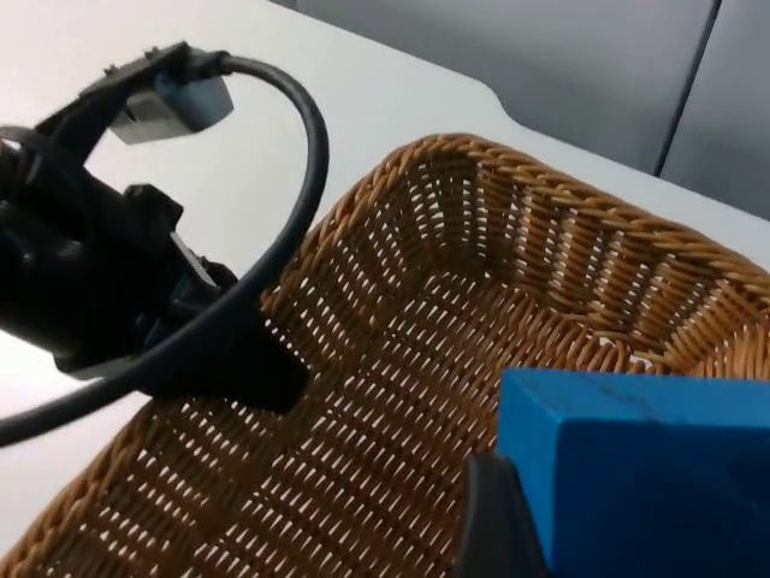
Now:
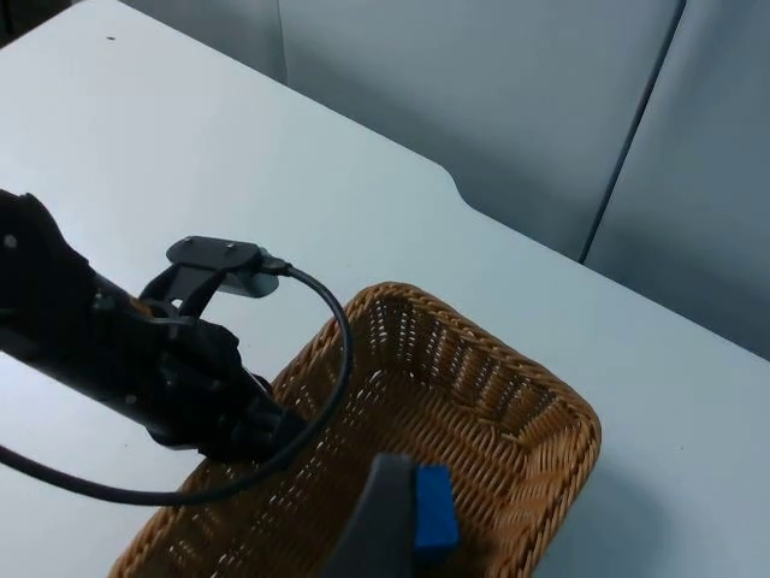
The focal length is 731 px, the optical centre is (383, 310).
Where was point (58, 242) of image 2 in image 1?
moved
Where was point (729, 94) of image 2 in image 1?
out of view
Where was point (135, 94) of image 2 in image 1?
[128, 34]
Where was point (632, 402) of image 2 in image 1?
hidden
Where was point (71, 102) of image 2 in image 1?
[59, 50]
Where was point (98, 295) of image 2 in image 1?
moved
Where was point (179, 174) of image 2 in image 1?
hidden
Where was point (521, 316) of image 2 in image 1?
hidden
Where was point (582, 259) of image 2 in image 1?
[655, 176]
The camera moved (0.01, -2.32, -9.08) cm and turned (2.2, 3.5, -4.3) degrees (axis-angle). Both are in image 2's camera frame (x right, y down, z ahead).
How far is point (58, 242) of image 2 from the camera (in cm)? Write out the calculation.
Same point in image 1: it moved, so can't triangulate
Depth ~ 32.0 cm
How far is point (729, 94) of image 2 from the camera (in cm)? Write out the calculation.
Same point in image 1: out of view, so can't triangulate
Depth ~ 52.4 cm
